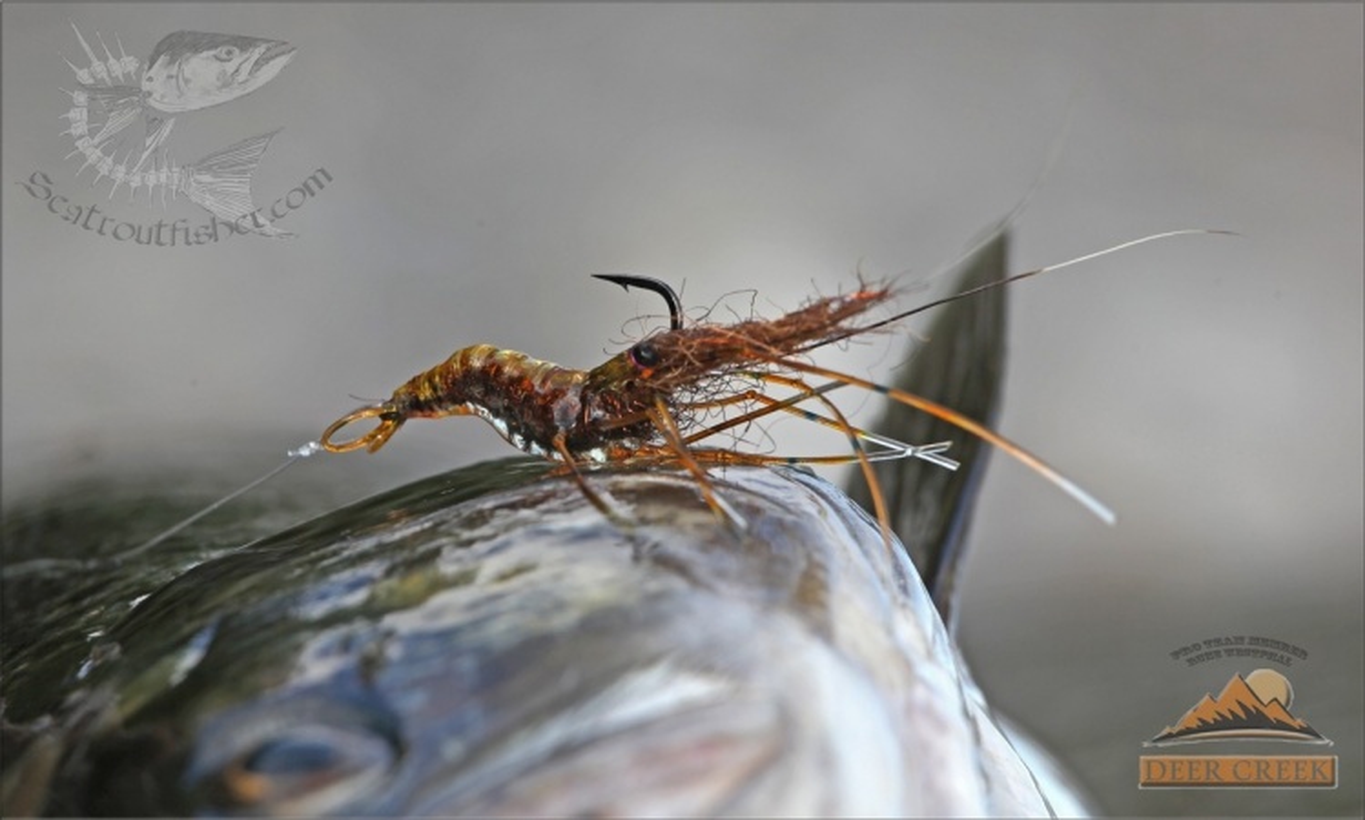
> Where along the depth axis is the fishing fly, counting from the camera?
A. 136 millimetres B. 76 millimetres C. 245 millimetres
A
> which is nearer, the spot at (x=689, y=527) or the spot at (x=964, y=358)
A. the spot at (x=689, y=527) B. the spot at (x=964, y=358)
A
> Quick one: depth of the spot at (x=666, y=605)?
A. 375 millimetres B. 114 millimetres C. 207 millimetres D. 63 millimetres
B
